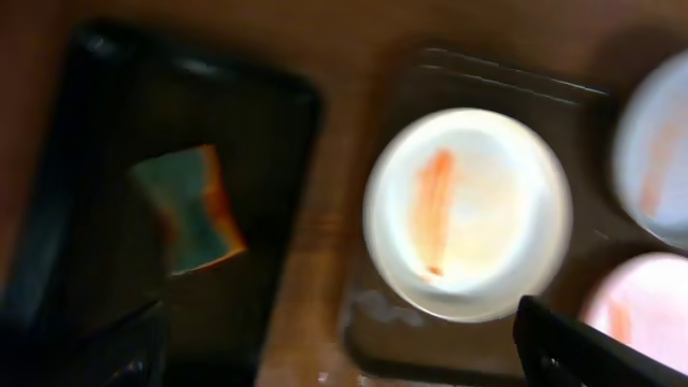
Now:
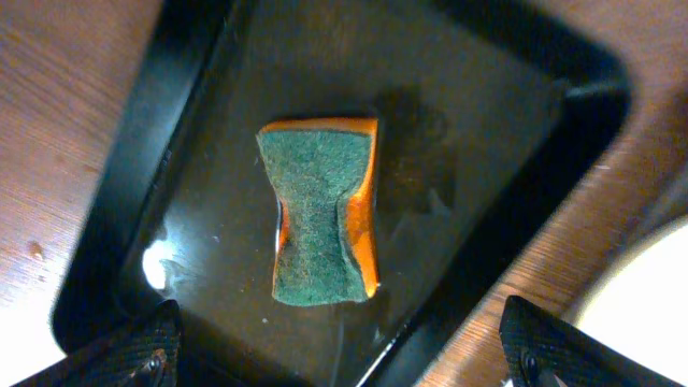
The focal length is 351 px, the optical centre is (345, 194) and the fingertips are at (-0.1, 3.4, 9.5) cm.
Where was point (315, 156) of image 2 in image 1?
[175, 172]
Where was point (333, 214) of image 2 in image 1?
[197, 205]
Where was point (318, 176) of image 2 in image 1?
[180, 184]
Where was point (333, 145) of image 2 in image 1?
[186, 164]
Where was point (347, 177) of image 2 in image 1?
[200, 180]
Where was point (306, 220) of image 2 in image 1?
[180, 214]
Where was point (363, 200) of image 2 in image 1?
[218, 191]
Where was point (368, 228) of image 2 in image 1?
[225, 208]
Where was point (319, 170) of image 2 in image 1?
[180, 179]
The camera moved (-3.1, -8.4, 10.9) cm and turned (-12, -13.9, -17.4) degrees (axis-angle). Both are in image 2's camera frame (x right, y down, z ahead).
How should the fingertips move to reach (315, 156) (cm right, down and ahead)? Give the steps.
In image 1: (175, 172)
Lens distortion: small
Without the rotation = (175, 172) rotated by (12, 13.9, 17.4) degrees = (289, 65)
Disparity in y = 65 - 156 = -91 px
Pixels from centre = 65 - 194 = -129 px
Depth = (focal length * move down - pixels from centre * move ahead) / disparity = (351 * (-8.4) - (-129) * 10.9) / (-91) = (-2948.4 - (-1406.1)) / (-91) = -1542.3 / (-91) = 16.9 cm
Right of the camera = (x - centre x) * depth / focal length = (315 - 345) * 16.9 / 351 = -1.4 cm
Down from the camera = (y - centre y) * depth / focal length = (156 - 194) * 16.9 / 351 = -1.8 cm
Offset = (right, down, depth) - fingertips = (-1.4, -1.8, 16.9) - (-0.1, 3.4, 9.5) = (-1.3, -5.2, 7.4) cm
Would closing now pinch that exact spot? no
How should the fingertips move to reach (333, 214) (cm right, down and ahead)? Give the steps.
In image 1: (197, 205)
Lens distortion: small
Without the rotation = (197, 205) rotated by (12, 13.9, 17.4) degrees = (300, 103)
Disparity in y = 103 - 214 = -111 px
Pixels from centre = 103 - 194 = -91 px
Depth = (focal length * move down - pixels from centre * move ahead) / disparity = (351 * (-8.4) - (-91) * 10.9) / (-111) = (-2948.4 - (-991.9)) / (-111) = -1956.5 / (-111) = 17.6 cm
Right of the camera = (x - centre x) * depth / focal length = (333 - 345) * 17.6 / 351 = -0.6 cm
Down from the camera = (y - centre y) * depth / focal length = (214 - 194) * 17.6 / 351 = 1.0 cm
Offset = (right, down, depth) - fingertips = (-0.6, 1.0, 17.6) - (-0.1, 3.4, 9.5) = (-0.5, -2.4, 8.1) cm
Would closing now pinch that exact spot? no
